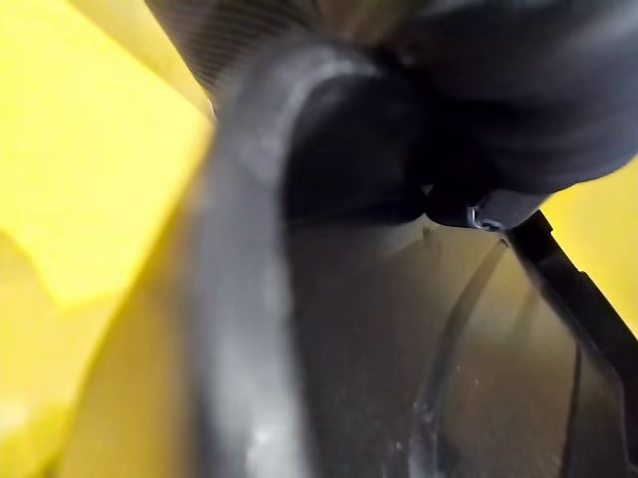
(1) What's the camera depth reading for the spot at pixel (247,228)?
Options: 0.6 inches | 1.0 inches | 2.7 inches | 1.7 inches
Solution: 2.7 inches
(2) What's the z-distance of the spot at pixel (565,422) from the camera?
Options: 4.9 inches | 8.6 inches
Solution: 4.9 inches
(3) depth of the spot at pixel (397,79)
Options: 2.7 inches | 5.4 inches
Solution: 2.7 inches
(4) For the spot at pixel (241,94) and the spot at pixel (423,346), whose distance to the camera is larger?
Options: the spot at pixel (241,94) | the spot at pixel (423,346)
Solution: the spot at pixel (423,346)
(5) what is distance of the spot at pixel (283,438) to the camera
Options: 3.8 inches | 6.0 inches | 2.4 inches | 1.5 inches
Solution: 2.4 inches
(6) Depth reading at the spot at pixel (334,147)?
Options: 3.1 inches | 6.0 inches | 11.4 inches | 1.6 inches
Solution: 3.1 inches
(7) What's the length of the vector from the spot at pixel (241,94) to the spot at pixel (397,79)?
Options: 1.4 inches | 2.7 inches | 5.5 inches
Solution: 1.4 inches
